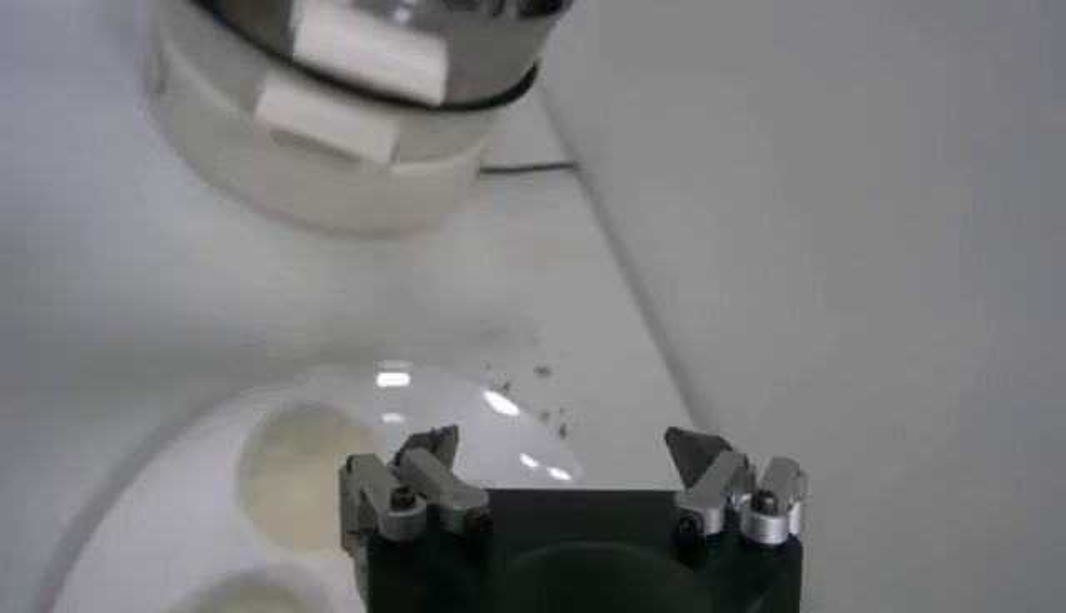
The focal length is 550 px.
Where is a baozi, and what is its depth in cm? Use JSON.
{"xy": [302, 473], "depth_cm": 32.7}
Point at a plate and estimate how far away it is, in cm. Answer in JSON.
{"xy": [185, 485], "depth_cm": 29.0}
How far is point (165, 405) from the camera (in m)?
0.323
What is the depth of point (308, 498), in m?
0.323
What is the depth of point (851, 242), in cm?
42.2
